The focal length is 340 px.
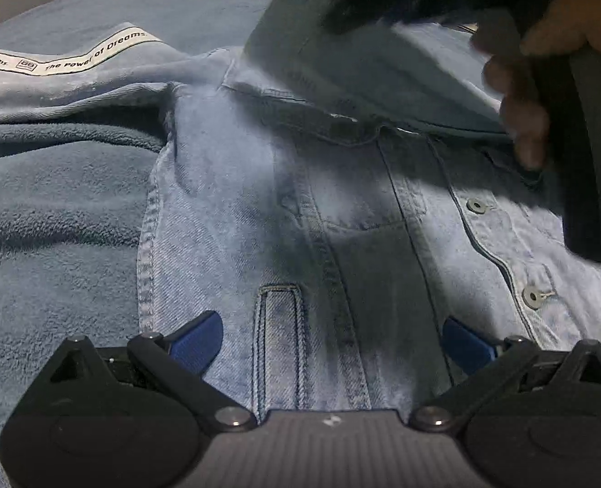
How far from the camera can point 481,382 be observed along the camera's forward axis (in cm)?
7.0

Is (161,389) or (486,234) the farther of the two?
(486,234)

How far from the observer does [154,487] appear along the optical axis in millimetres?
40

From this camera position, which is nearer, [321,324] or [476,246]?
[321,324]

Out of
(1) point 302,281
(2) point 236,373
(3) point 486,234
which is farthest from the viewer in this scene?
(3) point 486,234

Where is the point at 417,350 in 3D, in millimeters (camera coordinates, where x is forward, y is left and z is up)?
(163, -60, -55)

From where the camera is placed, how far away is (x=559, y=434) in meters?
0.042

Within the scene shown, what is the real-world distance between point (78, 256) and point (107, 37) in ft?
0.889

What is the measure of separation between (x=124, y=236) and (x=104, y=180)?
0.156 feet

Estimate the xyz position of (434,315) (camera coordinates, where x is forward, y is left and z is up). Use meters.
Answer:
(0.181, -0.075, -0.041)

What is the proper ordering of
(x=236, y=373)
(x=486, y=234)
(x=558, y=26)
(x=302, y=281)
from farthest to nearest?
(x=486, y=234)
(x=302, y=281)
(x=236, y=373)
(x=558, y=26)

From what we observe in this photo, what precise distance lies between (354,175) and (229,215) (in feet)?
0.362

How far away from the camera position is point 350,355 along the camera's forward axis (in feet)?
0.502

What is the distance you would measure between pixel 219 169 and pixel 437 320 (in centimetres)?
16.1

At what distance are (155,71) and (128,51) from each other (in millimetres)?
78

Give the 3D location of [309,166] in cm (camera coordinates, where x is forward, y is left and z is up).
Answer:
(25.3, -0.7, 5.8)

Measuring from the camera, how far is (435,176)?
28.2cm

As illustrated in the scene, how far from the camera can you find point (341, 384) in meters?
0.141

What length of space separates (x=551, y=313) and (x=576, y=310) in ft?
0.078

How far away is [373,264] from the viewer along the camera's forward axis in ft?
0.657

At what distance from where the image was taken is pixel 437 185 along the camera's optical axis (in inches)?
10.82

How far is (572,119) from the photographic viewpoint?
3.38 inches
